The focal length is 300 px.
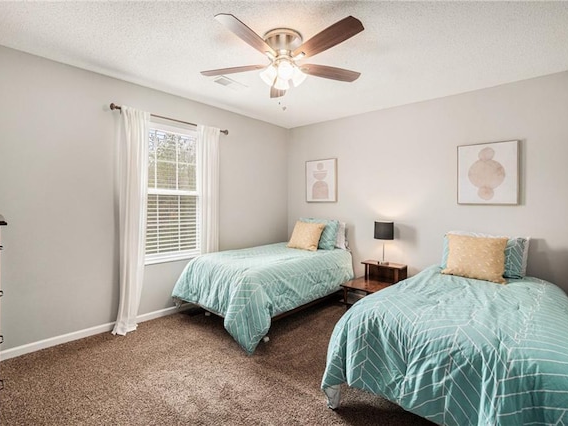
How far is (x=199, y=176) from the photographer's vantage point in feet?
12.4

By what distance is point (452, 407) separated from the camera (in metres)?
1.48

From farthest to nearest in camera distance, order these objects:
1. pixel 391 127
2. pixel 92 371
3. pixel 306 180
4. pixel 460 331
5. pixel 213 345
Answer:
pixel 306 180
pixel 391 127
pixel 213 345
pixel 92 371
pixel 460 331

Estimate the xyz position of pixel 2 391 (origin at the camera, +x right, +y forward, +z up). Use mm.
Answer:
(-1926, 2003, -1220)

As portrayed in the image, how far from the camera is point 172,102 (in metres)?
3.51

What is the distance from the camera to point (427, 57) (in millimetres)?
2629

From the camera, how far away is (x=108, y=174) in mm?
2998

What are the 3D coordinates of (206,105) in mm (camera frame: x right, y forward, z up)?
(-1012, 3875, 1398)

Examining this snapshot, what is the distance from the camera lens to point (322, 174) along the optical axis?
15.4ft

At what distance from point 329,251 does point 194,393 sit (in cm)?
237

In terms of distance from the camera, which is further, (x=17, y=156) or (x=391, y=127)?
(x=391, y=127)

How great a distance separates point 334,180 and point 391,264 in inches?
57.8

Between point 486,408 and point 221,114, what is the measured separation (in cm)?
391

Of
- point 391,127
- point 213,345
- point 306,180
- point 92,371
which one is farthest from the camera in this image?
point 306,180

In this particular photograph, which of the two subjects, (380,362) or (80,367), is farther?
(80,367)

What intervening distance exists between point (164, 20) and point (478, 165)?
3.34 metres

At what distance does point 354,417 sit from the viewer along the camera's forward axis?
6.07ft

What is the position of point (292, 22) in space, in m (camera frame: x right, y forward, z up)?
(0.06, 2.12, 1.35)

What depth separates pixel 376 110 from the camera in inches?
162

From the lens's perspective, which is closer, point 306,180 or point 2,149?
point 2,149

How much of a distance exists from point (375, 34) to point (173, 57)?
1.70 meters

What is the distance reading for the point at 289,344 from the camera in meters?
2.81

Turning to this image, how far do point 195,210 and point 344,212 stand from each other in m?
2.14
